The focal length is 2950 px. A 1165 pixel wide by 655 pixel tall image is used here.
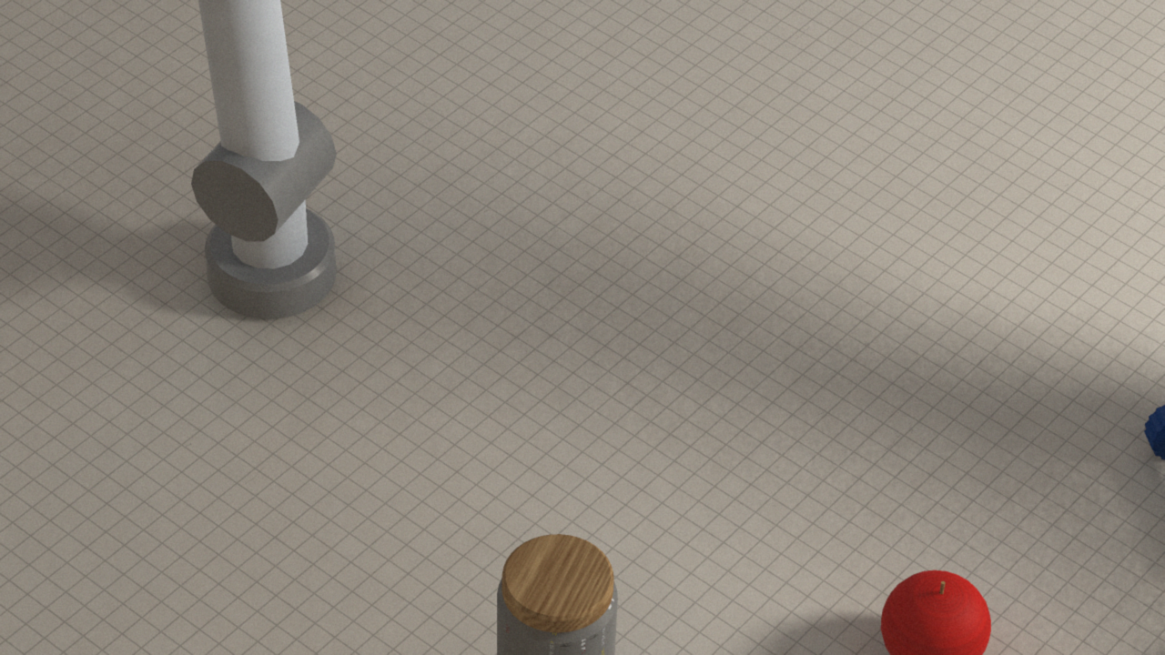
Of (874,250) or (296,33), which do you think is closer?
(874,250)

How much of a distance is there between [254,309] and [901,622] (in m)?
0.53

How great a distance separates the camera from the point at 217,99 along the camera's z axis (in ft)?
6.53

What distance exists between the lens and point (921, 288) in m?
2.14

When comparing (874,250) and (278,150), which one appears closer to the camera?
(278,150)

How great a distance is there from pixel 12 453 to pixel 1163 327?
81.7cm

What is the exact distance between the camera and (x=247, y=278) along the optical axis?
2080 millimetres

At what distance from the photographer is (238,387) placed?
205.4cm

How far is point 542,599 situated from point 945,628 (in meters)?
0.27

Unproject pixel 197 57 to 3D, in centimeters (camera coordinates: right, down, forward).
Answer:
(-30.0, -21.0, 229.7)

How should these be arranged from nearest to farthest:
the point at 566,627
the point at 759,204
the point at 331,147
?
the point at 566,627, the point at 331,147, the point at 759,204

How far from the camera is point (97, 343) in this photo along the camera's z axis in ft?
6.83

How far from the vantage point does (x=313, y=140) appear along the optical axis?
204.5 cm

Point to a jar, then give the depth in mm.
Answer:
(557, 599), 1747 mm

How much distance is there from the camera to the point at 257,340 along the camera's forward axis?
82.15 inches

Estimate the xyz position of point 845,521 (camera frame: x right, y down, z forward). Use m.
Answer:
(0.177, 0.131, 1.982)

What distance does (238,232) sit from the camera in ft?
6.73
